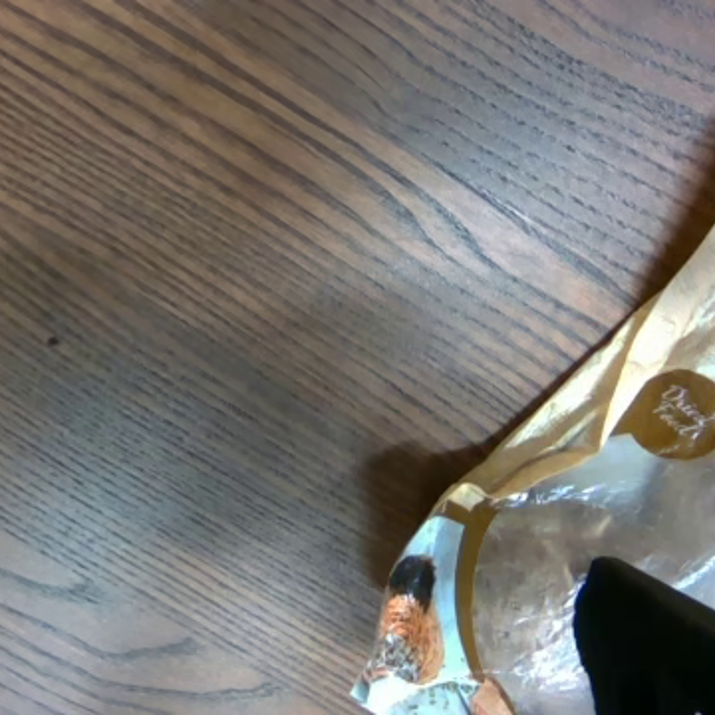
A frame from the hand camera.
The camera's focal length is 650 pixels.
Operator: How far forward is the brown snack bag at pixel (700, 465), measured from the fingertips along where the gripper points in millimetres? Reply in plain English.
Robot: Roughly 61 millimetres ahead of the tips.
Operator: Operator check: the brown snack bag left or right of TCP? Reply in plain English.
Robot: Right.
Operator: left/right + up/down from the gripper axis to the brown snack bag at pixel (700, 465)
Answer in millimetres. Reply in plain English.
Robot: The gripper should go 109 millimetres right and 21 millimetres down.
